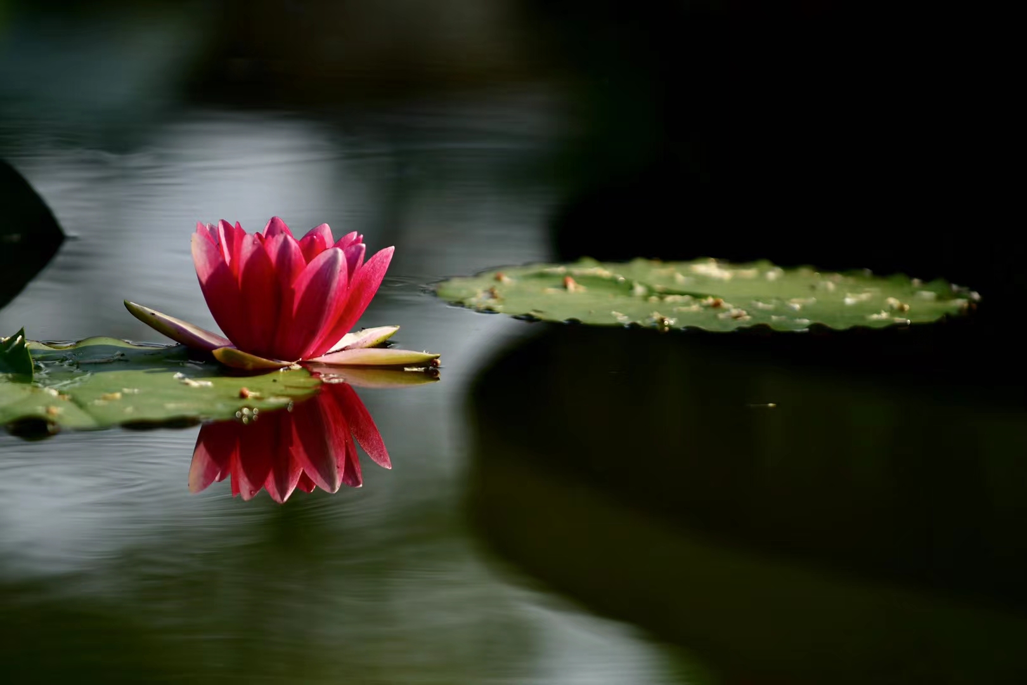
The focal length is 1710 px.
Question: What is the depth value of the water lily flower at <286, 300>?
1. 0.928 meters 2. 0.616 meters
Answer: 2

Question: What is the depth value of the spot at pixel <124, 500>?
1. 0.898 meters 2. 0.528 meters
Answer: 2

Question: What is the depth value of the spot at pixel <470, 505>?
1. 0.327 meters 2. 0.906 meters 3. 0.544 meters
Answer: 3

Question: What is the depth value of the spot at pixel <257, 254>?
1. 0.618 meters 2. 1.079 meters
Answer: 1

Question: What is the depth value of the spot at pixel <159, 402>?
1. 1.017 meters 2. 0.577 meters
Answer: 2

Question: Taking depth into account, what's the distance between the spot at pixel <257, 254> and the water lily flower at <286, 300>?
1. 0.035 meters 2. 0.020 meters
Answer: 2

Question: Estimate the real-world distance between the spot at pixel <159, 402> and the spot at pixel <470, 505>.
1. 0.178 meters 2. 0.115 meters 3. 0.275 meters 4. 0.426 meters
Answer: 2

